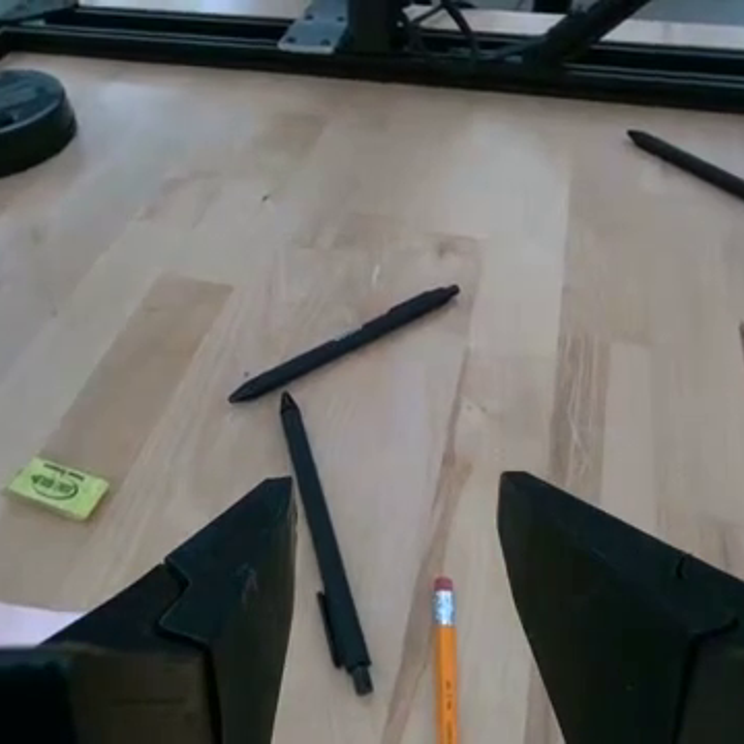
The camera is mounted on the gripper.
Prompt: Quick check: fingertips to the orange pencil at x=445, y=631, along the approach axis, how far?
Response: 10.6 centimetres

Prompt: You're trying to reach the orange pencil at x=445, y=631. Move left or right?
Response: right

Prompt: tcp to the black pen at x=428, y=300 along the approach axis, how far
Response: 26.8 centimetres

Prompt: The black pen at x=428, y=300, left or right of the fingertips, and how much?
Response: 4.4 centimetres right

